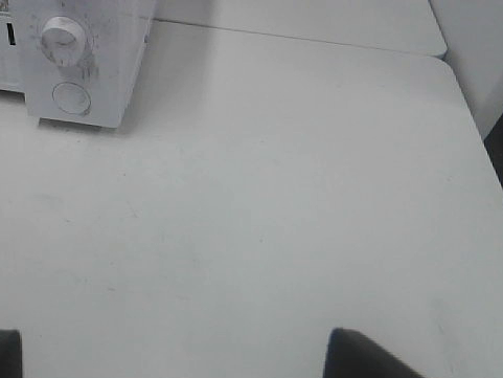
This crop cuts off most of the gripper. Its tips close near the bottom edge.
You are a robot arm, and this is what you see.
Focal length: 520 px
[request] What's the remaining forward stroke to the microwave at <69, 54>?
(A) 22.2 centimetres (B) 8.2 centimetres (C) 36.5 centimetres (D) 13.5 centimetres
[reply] C
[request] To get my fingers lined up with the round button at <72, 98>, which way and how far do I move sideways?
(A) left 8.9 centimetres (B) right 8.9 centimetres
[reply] A
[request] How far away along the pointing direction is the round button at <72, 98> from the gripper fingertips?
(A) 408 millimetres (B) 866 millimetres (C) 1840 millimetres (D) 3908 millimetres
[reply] A
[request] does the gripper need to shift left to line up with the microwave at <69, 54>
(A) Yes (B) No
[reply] A
